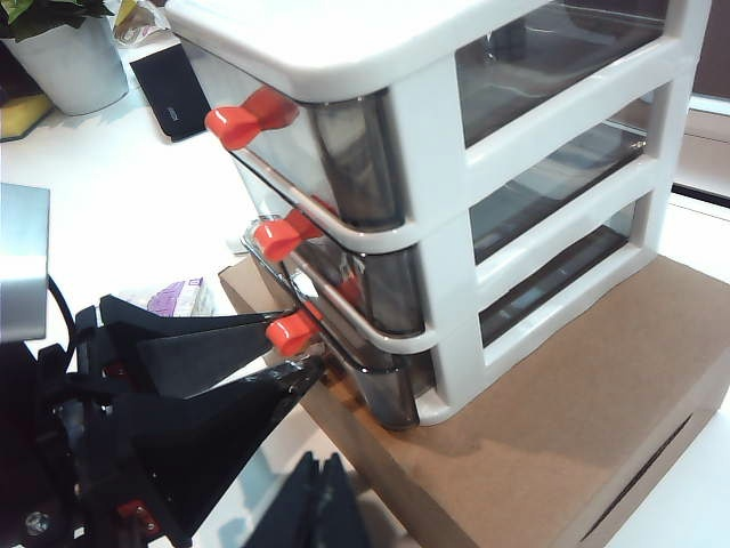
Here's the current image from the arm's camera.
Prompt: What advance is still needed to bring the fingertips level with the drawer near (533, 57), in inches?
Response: 4.2 in

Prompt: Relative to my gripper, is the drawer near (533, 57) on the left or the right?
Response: Right

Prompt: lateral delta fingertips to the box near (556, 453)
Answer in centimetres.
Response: Right 7.8 cm

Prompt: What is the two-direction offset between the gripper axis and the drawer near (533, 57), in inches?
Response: Right 2.2 in; up 2.2 in

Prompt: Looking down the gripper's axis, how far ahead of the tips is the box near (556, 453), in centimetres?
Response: 7.3 cm

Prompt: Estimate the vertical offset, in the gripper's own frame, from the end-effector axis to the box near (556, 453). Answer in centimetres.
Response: Down 8.1 cm

